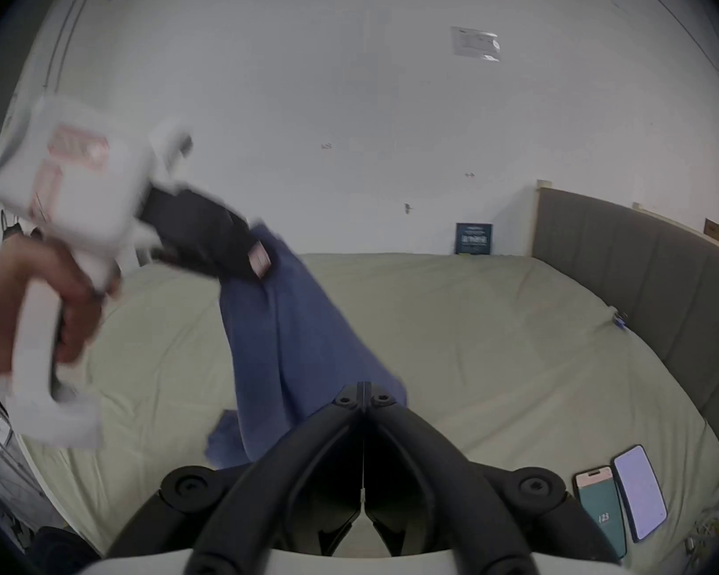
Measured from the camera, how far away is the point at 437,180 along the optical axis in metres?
0.963

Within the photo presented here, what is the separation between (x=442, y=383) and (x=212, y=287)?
0.778 m

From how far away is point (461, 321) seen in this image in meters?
0.541

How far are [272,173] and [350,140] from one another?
1.243 ft

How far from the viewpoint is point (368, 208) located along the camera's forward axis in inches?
41.12

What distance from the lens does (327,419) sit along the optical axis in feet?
0.261

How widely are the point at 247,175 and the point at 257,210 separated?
0.173 m

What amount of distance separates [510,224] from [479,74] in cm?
69.9

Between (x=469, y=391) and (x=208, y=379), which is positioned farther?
(x=208, y=379)

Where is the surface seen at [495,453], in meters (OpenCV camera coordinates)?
(0.185, 0.230, 0.262)

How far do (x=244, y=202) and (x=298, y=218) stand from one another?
0.287m

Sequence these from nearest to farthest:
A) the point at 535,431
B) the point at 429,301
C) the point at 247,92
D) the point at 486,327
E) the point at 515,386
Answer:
the point at 535,431 < the point at 515,386 < the point at 486,327 < the point at 429,301 < the point at 247,92

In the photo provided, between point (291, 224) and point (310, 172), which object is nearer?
point (310, 172)

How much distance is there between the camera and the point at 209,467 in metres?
0.252

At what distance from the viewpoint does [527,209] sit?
956 mm

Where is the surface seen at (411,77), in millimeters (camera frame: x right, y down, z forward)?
(211, -866, 778)

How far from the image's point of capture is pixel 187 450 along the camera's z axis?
267 mm

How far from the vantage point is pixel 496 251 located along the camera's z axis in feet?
3.477

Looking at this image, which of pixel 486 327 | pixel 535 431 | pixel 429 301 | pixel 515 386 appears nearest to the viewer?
pixel 535 431

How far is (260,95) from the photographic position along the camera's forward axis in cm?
85.4

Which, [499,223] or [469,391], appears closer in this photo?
[469,391]

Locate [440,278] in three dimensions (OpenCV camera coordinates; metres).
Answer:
(0.255, -0.029, 0.764)

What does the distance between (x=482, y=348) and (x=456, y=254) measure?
28.00 inches
